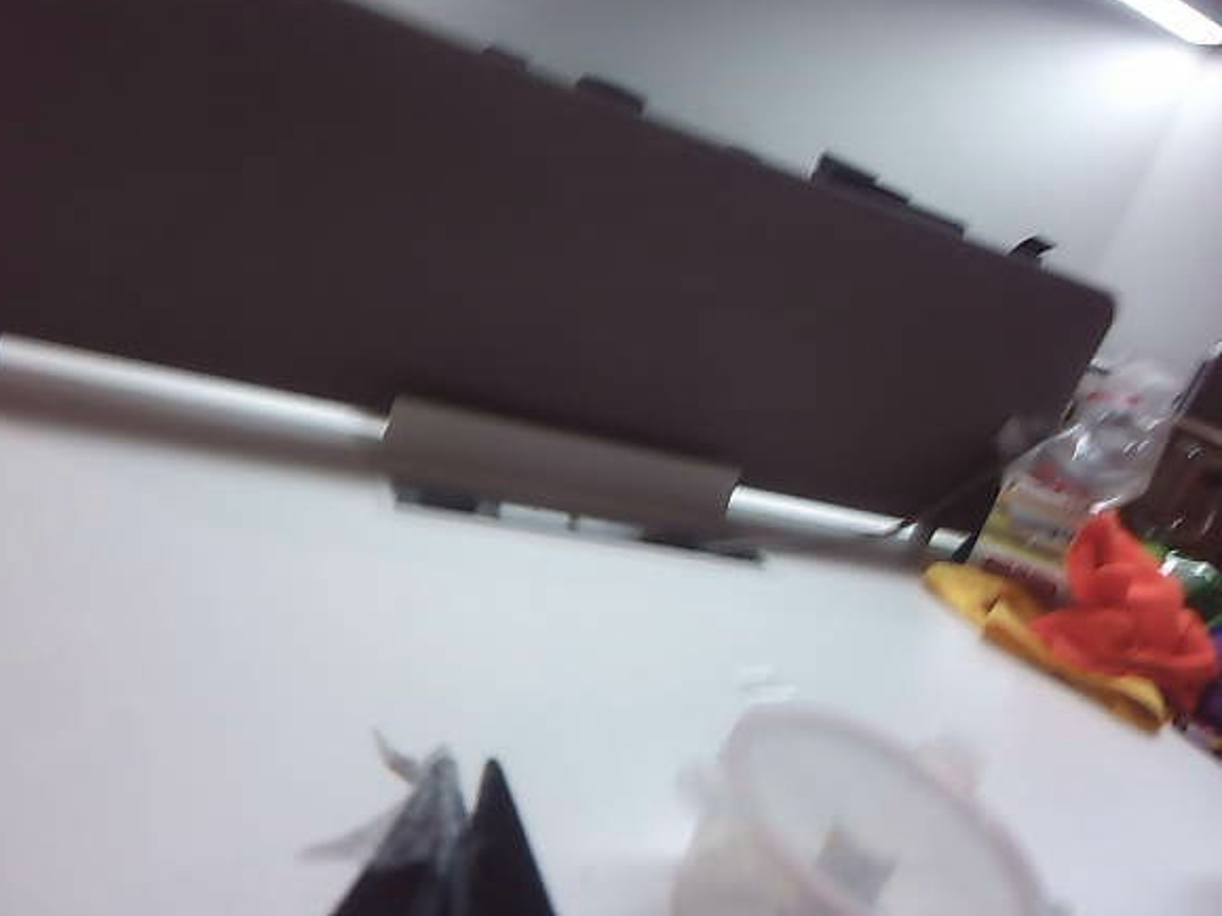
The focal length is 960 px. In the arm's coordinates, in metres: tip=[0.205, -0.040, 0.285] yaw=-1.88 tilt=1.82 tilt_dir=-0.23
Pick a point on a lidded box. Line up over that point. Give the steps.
Lidded box: pixel (864, 832)
Where the gripper would land: below the picture
Gap right in the picture ≈ 0.229 m
Gap up in the picture ≈ 0.321 m
Picture right, in the arm's axes = (cos(yaw), sin(yaw)) = (cos(-1.88), sin(-1.88)) = (-0.304, -0.953)
Picture up, in the arm's axes = (-sin(yaw), cos(yaw)) = (0.953, -0.304)
Move = gap right · picture right + gap up · picture up = 0.229 · (-0.304, -0.953) + 0.321 · (0.953, -0.304) = (0.236, -0.316) m
New position = tip + move = (0.205, -0.040) + (0.236, -0.316) = (0.441, -0.356) m
Length of the move = √(0.236² + (-0.316)²) = 0.394 m
Lined up to begin with (within 0.02 m)? 0.394 ≥ 0.02, so no
